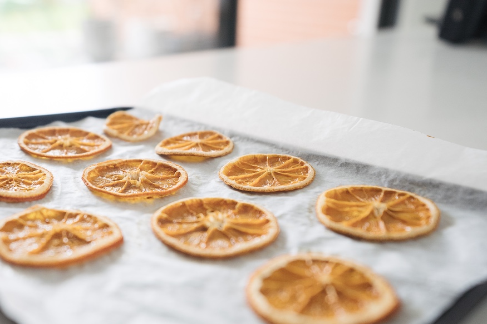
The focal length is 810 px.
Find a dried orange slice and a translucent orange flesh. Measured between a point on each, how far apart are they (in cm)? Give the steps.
Dried orange slice: pixel (320, 294), depth ≈ 34.8 cm
Translucent orange flesh: pixel (319, 288), depth ≈ 34.8 cm
Gap in the image plane ≈ 0.3 cm
Depth gap = 34.8 - 34.8 = 0.0 cm
Straight-line distance = √(gap in the image plane² + depth gap²) = √(0.3² + 0.0²) = 0.3 cm
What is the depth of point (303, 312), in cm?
33.9
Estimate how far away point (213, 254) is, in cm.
38.0
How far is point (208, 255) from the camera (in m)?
0.380
